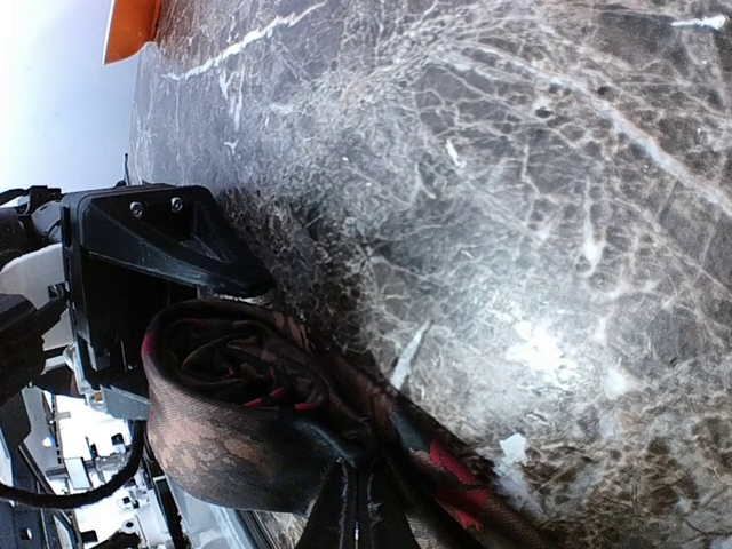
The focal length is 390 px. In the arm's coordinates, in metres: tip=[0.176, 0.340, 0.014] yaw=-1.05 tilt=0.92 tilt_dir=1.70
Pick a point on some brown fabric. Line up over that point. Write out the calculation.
Brown fabric: at (260, 406)
Going straight down, the gripper lands at: (378, 463)
Offset right in the picture ≈ -0.012 m
Offset up in the picture ≈ 0.021 m
Picture right, in the arm's axes = (cos(yaw), sin(yaw)) = (cos(-1.05), sin(-1.05)) = (0.498, -0.867)
Picture up, in the arm's axes = (-sin(yaw), cos(yaw)) = (0.867, 0.498)
Move = offset right · picture right + offset up · picture up = -0.012 · (0.498, -0.867) + 0.021 · (0.867, 0.498) = (0.012, 0.021) m
Target = tip + move = (0.176, 0.340) + (0.012, 0.021) = (0.188, 0.361) m
Distance to move = √(0.012² + 0.021²) = 0.024 m
Lined up before the move (within 0.02 m)? 0.024 ≥ 0.02, so no
